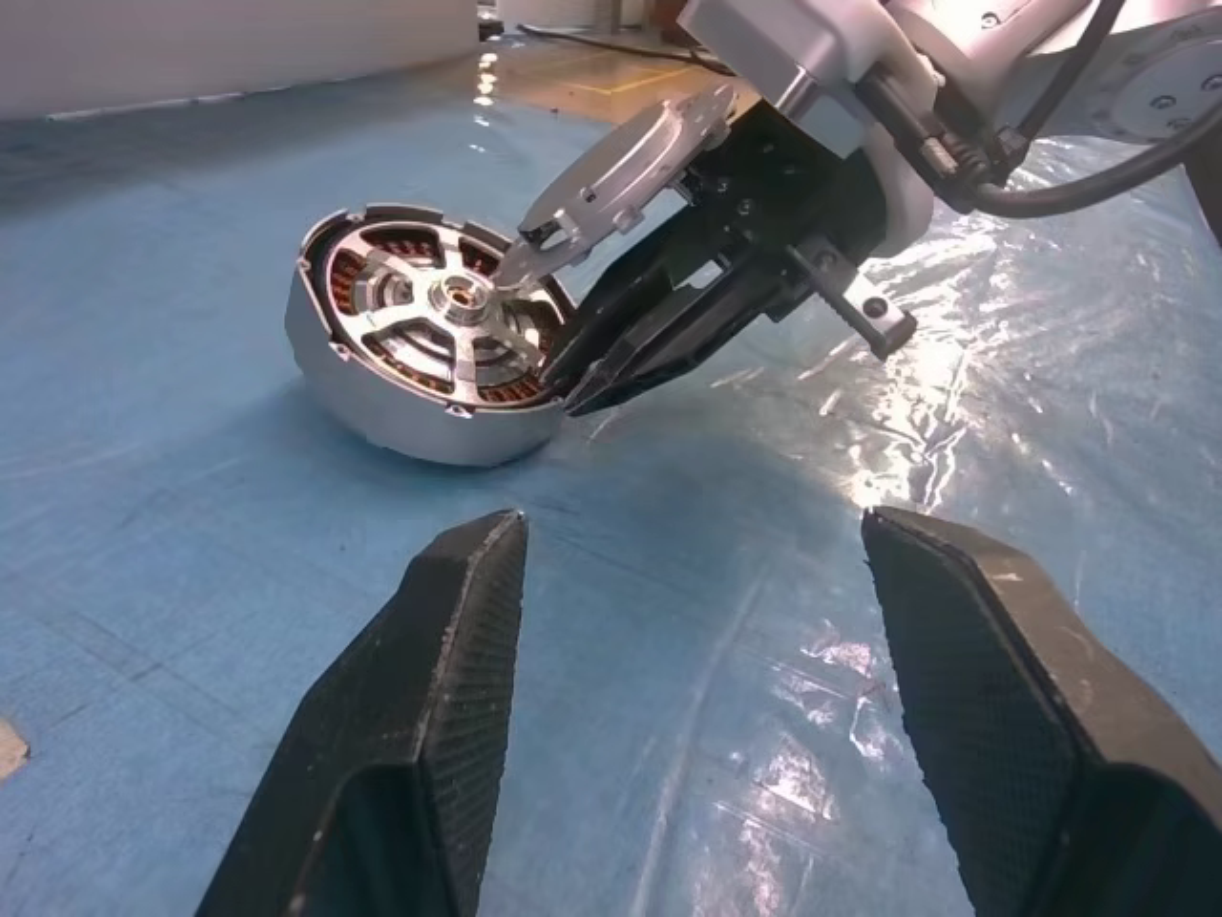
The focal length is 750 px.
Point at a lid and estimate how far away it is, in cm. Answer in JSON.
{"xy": [623, 172], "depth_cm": 18.6}
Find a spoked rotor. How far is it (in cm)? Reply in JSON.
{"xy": [440, 310], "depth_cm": 22.5}
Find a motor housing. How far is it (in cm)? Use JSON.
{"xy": [422, 344], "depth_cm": 22.0}
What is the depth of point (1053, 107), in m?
0.20
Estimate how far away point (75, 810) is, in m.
0.14
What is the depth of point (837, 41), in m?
0.15
